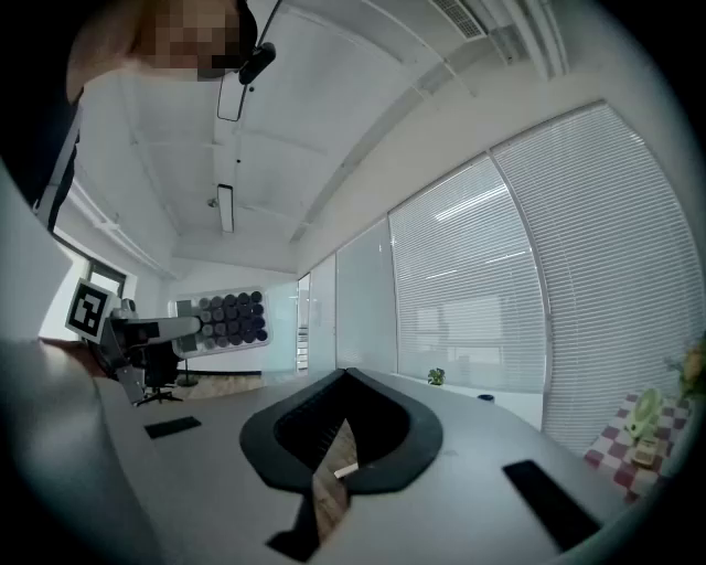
Prompt: From the camera's point of view, is the spot at 352,191 more than 3 feet away?
Response: yes

Prompt: From the camera's point of view, is the spot at 452,247 more than 2 feet away?
Response: yes

Prompt: From the camera's point of view, is the spot at 263,235 more than 20 feet away?
Response: no

Prompt: From the camera's point of view, is the spot at 218,371 more than 6.6 feet away?
Response: yes

Prompt: From the camera's point of view, is the spot at 333,316 more than 10 feet away?
Response: no

Prompt: From the camera's point of view, is the spot at 284,240 more than 6 feet away?
Response: yes

Prompt: Judge whether the spot at 355,331 lies more than 3 feet away from the camera.
Response: yes

